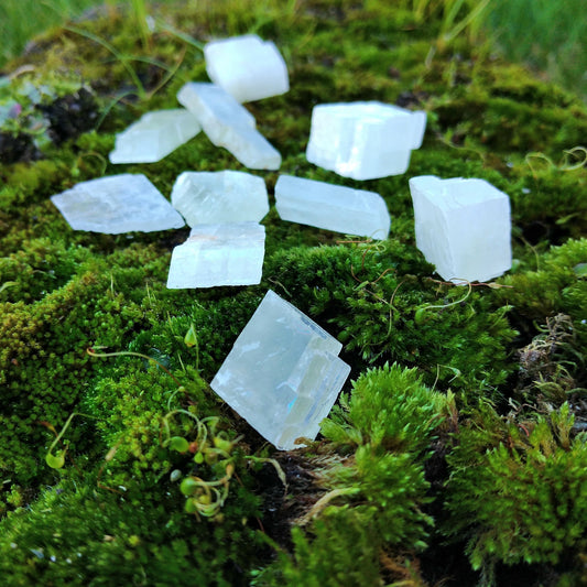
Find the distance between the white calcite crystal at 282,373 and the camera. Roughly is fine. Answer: 0.13 metres from the camera.
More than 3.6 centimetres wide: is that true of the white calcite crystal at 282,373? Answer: no
